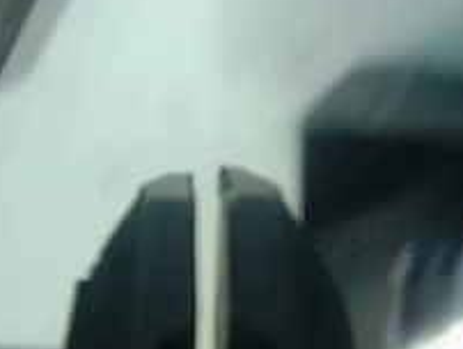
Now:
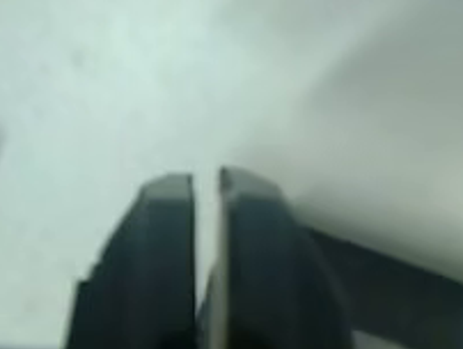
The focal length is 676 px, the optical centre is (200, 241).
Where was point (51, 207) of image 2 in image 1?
[175, 2]
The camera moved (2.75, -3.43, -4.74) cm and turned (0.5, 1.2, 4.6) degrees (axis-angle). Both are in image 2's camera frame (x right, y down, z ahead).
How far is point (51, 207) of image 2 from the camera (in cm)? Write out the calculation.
In image 1: (175, 2)
Lens distortion: small
Corrected for the turn = (175, 2) rotated by (-0.5, -1.2, -4.6) degrees = (142, 12)
Shift in y = 12 − 207 = -195 px
Pixels from centre = 12 − 241 = -229 px
Depth = (focal length × move down − pixels from centre × move ahead) / shift = (676 × (-3.43) − (-229) × (-4.74)) / (-195) = (-2318.68 − 1085.46) / (-195) = -3404.14 / (-195) = 17.5 cm
